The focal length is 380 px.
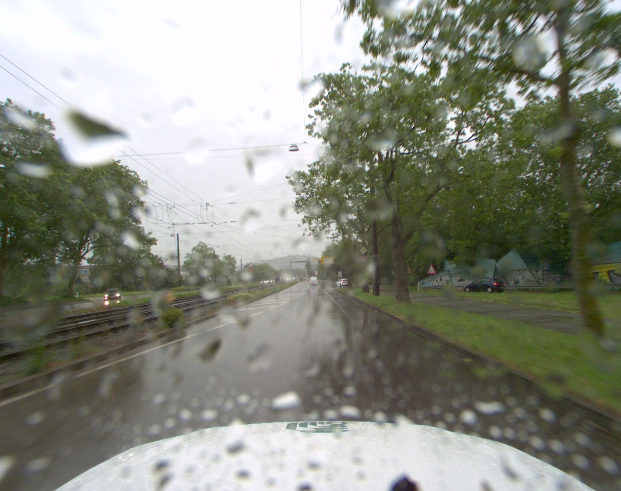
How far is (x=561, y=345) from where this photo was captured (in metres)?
6.52

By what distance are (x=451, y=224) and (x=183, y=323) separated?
129 ft

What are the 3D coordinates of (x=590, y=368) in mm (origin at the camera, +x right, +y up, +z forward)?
(3758, -1638, 4946)

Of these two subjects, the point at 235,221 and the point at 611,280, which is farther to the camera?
the point at 611,280

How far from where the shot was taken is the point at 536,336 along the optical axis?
8.47 meters

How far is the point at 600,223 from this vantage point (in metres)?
38.0

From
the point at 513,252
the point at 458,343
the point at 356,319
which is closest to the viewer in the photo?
the point at 458,343

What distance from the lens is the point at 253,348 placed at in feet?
26.8

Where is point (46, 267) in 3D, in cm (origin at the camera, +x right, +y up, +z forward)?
(-2807, -244, 4042)

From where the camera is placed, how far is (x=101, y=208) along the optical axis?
38864 millimetres

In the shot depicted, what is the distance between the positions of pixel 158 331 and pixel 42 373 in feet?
15.1

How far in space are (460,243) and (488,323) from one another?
36319 mm

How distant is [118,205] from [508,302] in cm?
4141

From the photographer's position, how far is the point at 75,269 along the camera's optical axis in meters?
45.9

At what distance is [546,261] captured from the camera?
116 feet

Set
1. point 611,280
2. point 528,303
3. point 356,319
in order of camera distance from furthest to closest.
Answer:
point 611,280 > point 356,319 > point 528,303

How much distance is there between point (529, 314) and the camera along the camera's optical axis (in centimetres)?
1391

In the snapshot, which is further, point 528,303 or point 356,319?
point 356,319

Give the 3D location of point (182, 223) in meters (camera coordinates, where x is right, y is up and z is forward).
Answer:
(-9.52, 1.52, 28.42)

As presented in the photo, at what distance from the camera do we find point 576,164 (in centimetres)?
669

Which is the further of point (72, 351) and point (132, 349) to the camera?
point (132, 349)

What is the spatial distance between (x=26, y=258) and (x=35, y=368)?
44.9m

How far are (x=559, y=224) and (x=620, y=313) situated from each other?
23.9m
